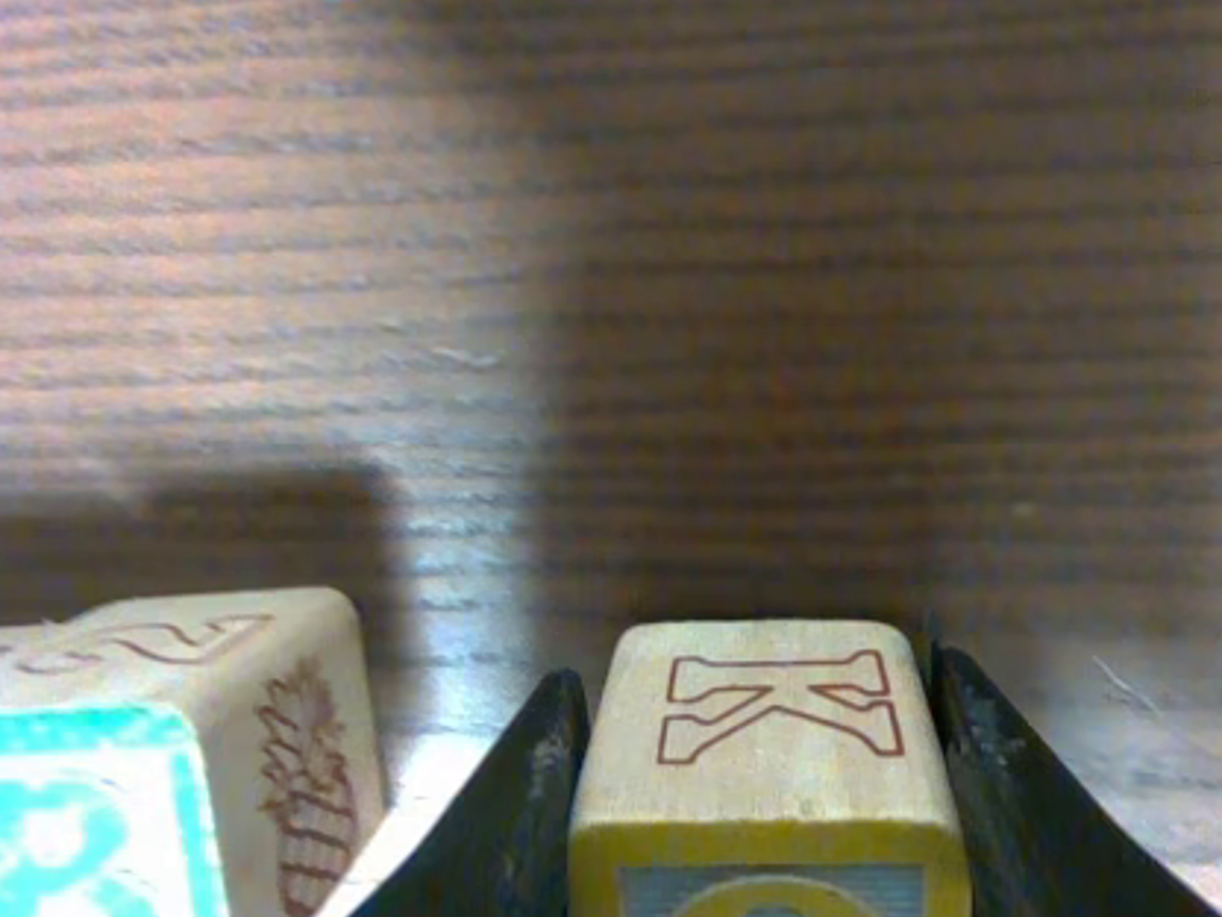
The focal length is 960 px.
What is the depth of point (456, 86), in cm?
9.9
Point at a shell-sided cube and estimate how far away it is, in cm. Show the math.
Location: (762, 824)
Opposite edges: (583, 778), (944, 778)
Span in pixels = 944 − 583 = 361 px
True span ≈ 2.8 cm
Distance = focal length × true span / span in pixels = 960 × 2.8 / 361 = 7.4 cm
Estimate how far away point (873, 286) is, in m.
0.098
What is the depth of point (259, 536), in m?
0.105
